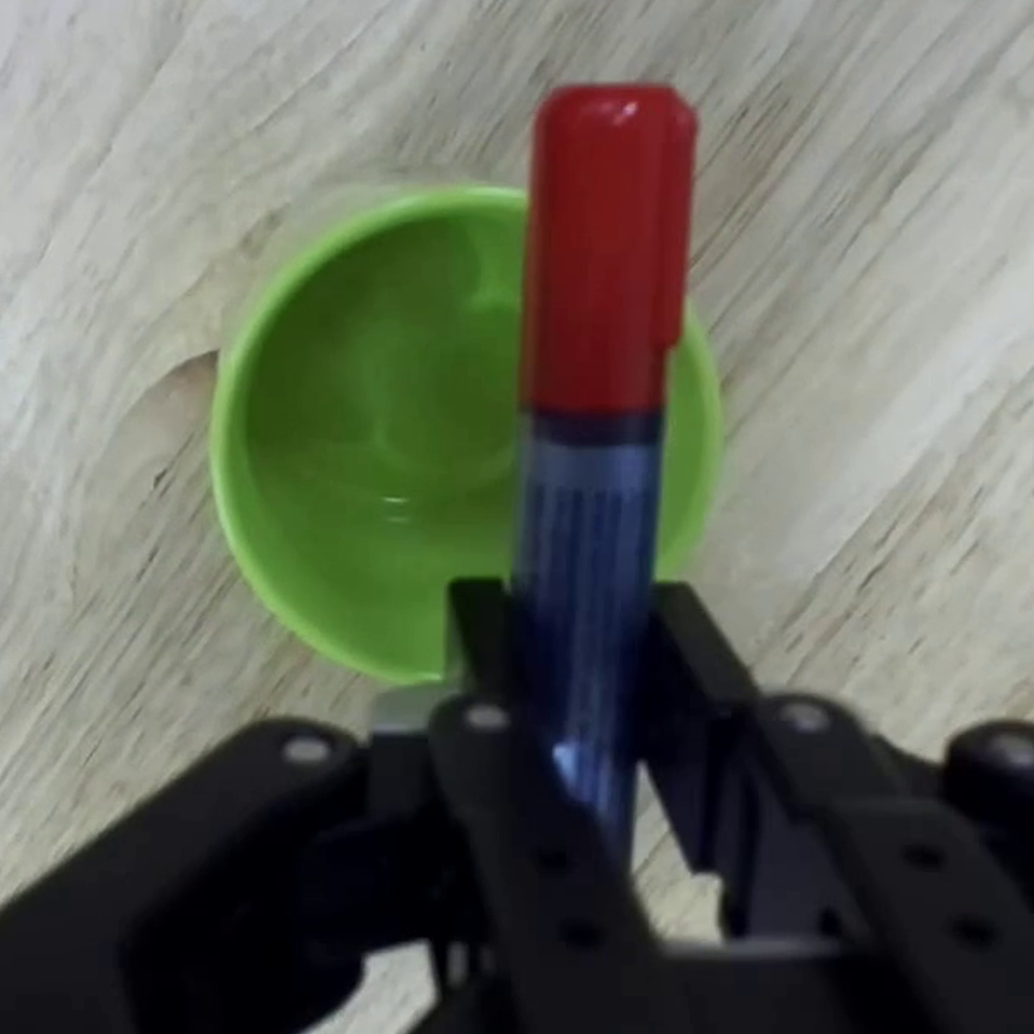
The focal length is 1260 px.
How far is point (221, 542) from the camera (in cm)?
31.2
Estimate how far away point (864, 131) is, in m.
0.29
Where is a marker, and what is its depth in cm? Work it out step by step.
Position in the image: (613, 248)
Edge pixels: (523, 466), (659, 475)
Size in the image = √((659 − 523)² + (475 − 466)²) = 136 px
True size ≈ 1.6 cm
Distance = focal length × true size ÷ size in the image = 1260 × 1.6 ÷ 136 = 14.8 cm
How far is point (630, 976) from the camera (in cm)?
8.4
